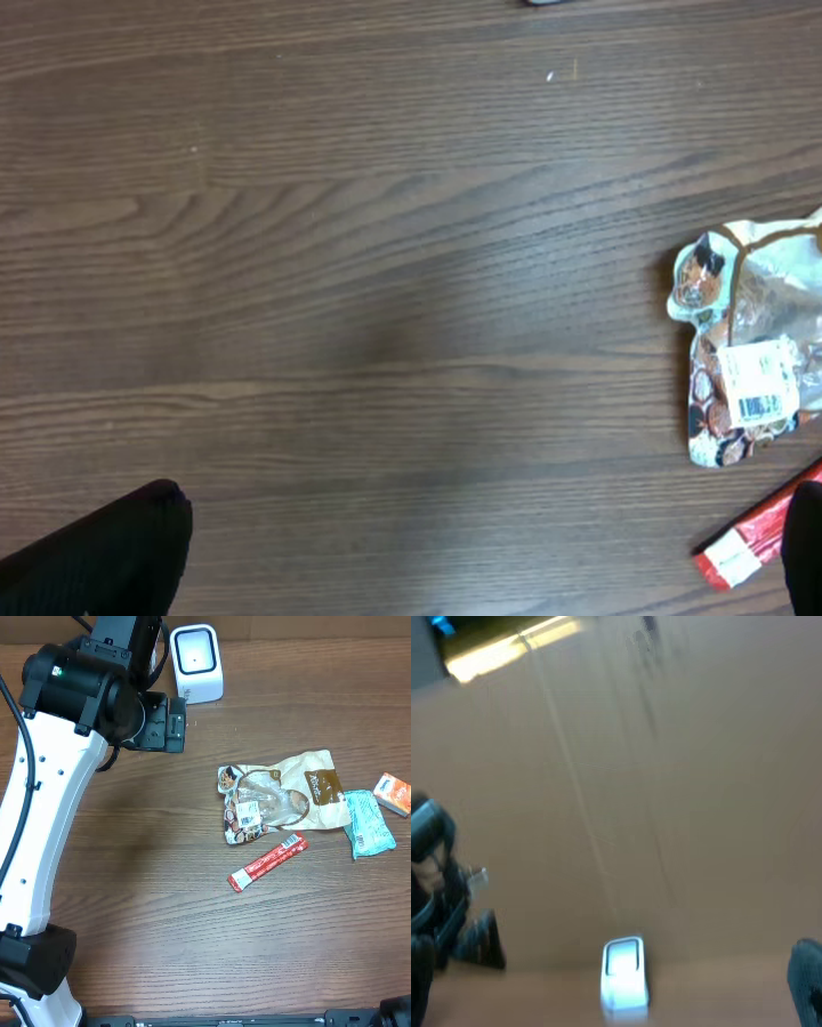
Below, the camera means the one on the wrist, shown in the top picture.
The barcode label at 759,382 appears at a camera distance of 33.9 cm.
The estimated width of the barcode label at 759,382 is 4.4 cm.
